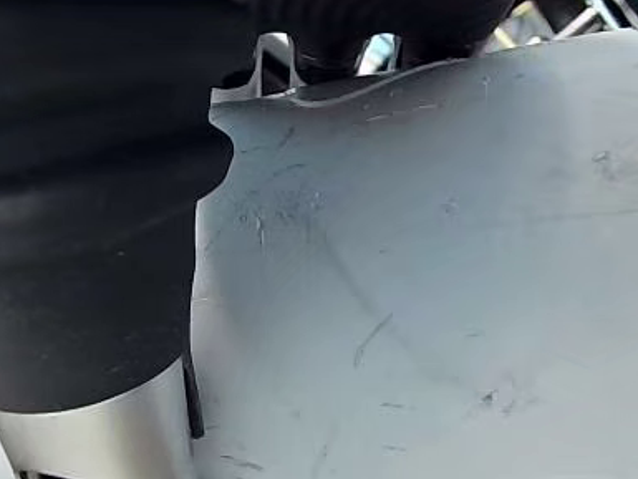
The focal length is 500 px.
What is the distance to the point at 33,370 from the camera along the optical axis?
54 millimetres

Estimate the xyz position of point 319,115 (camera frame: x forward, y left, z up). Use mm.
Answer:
(81, 0, 19)

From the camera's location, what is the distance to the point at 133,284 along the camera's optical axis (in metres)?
0.055

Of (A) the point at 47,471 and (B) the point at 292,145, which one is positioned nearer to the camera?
(A) the point at 47,471

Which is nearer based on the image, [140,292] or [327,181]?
[140,292]

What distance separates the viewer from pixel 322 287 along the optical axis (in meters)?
0.072

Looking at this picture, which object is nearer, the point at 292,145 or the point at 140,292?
the point at 140,292

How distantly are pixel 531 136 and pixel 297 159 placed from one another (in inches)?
1.28

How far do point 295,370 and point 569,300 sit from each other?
37 millimetres

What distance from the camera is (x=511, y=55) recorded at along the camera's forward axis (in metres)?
0.082

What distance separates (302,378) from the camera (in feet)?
0.231

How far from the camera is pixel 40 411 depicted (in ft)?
0.181

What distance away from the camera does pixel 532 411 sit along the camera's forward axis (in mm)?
68

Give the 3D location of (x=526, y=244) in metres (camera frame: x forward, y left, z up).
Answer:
(0.071, -0.027, -0.001)

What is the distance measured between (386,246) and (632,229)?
31 millimetres

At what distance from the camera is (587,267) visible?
0.070 metres

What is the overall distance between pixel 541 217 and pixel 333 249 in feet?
0.091

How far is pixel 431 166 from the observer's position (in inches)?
2.98

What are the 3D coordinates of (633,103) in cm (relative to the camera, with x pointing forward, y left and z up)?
(7.5, -4.2, 1.8)
